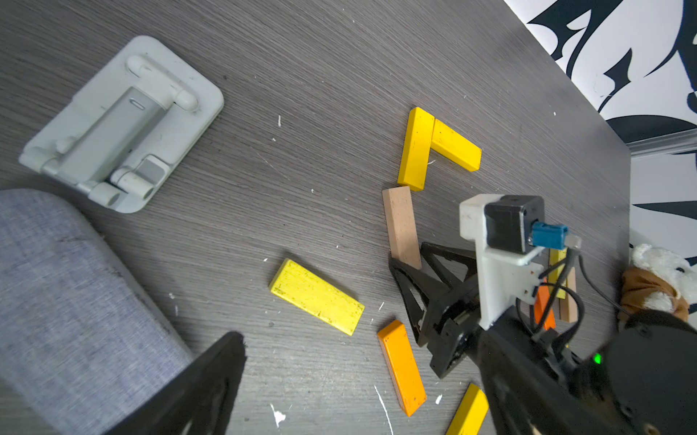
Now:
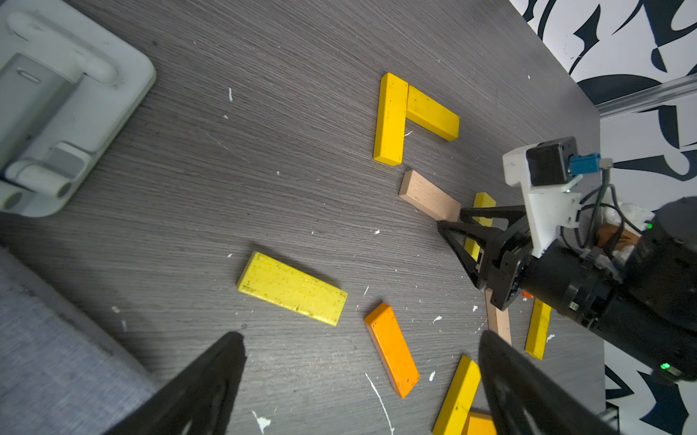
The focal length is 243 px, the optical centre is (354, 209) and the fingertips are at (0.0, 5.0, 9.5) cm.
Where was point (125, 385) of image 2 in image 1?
[176, 360]
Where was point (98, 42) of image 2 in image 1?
[185, 77]
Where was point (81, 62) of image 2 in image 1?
[173, 94]
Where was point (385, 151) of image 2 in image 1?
[408, 178]
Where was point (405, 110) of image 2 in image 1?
[430, 141]
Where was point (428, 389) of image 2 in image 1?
[434, 412]
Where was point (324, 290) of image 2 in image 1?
[344, 300]
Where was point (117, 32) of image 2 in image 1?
[198, 69]
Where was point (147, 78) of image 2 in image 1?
[217, 106]
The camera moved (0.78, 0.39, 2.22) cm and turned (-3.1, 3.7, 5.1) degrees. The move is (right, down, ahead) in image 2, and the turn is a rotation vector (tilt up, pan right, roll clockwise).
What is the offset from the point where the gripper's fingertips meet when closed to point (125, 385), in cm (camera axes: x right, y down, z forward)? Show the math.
In image 1: (176, 360)
Lens distortion: small
With the camera's turn undone = (176, 360) rotated by (3.1, -3.7, -5.1) degrees = (171, 365)
Shift in x = 171 - 125 = 46 px
Pixels from centre = 171 - 354 = -183 px
Depth = (focal length · move right - pixels from centre · move ahead) / shift = (243 · 0.78 - (-183) · 2.22) / 46 = (189.54 - (-406.26)) / 46 = 595.8 / 46 = 13.0 cm
Right of the camera ≈ -12.3 cm
Down from the camera ≈ 8.8 cm
Offset = (right, down, depth) - fingertips = (-12.3, 8.8, 13.0) - (0.0, 5.0, 9.5) = (-12.3, 3.8, 3.5) cm
Would the fingertips close on that exact spot? no
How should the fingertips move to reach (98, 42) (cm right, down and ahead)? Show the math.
In image 1: (185, 77)
Lens distortion: small
With the camera's turn undone = (185, 77) rotated by (3.1, -3.7, -5.1) degrees = (142, 70)
Shift in x = 142 - 98 = 44 px
Pixels from centre = 142 - 354 = -212 px
Depth = (focal length · move right - pixels from centre · move ahead) / shift = (243 · 0.78 - (-212) · 2.22) / 44 = (189.54 - (-470.64)) / 44 = 660.18 / 44 = 15.0 cm
Right of the camera ≈ -15.9 cm
Down from the camera ≈ -9.7 cm
Offset = (right, down, depth) - fingertips = (-15.9, -9.7, 15.0) - (0.0, 5.0, 9.5) = (-15.9, -14.7, 5.5) cm
Would the fingertips close on that exact spot? no
